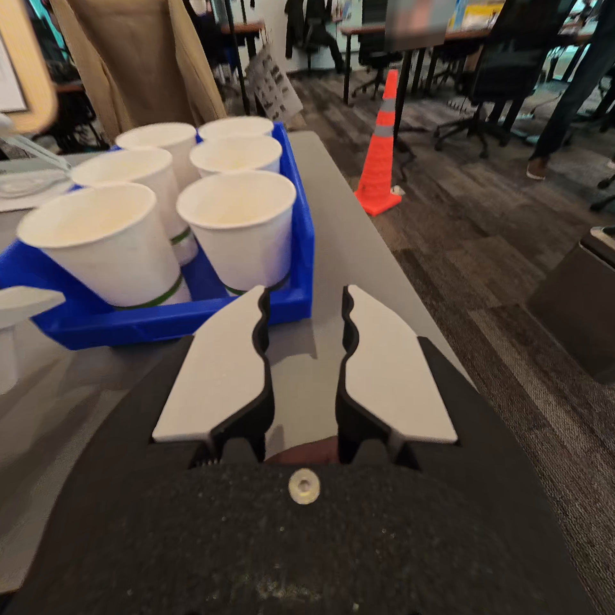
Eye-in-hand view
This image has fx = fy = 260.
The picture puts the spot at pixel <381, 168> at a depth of 160.4 centimeters.
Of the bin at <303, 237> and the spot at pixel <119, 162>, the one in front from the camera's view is the bin at <303, 237>.
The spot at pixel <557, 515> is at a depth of 70.7 centimeters.
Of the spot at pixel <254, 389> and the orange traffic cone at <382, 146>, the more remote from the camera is the orange traffic cone at <382, 146>.
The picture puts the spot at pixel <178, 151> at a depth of 29.4 centimeters.
